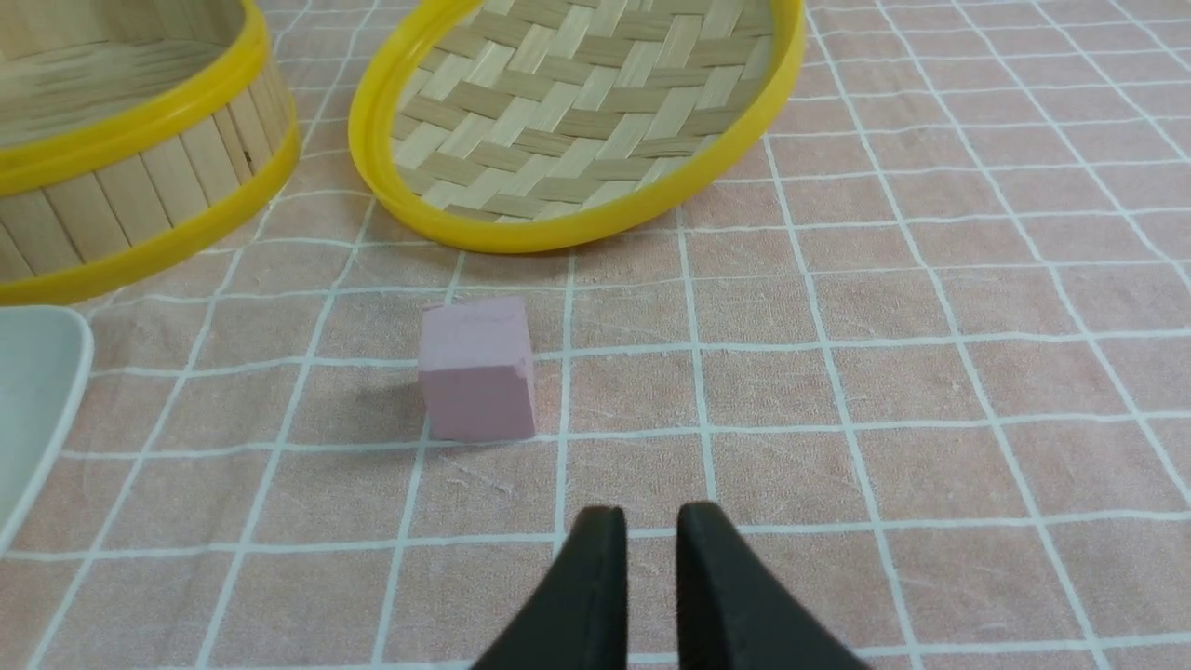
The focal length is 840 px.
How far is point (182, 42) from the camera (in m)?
0.44
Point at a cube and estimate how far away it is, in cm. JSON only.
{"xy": [476, 368], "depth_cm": 24.7}
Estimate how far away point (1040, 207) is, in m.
0.34
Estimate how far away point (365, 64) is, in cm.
47.0
